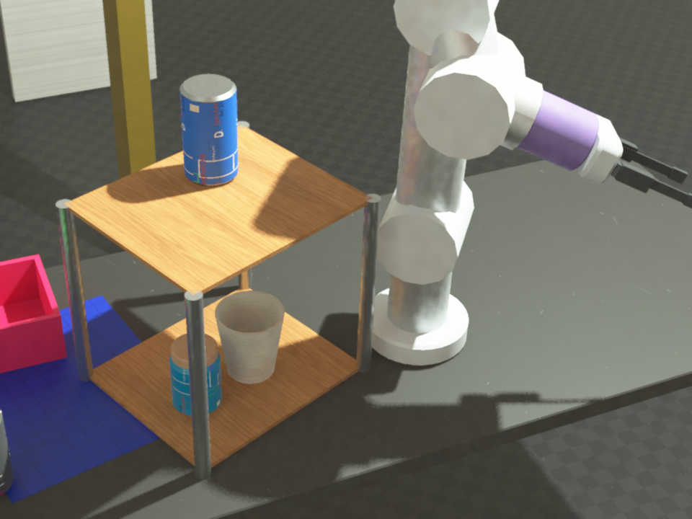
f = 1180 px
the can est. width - 0.06 meters
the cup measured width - 0.08 meters
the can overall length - 0.13 meters
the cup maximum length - 0.12 meters
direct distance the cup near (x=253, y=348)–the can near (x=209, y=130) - 0.29 meters
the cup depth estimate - 1.50 meters
